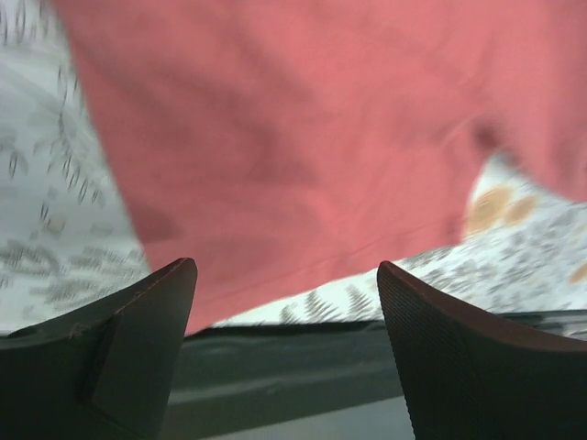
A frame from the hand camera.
Q1. Distance between end-effector fingertips and the cloth @ (296, 144)? A rough figure will do.
A1. 2 in in a straight line.

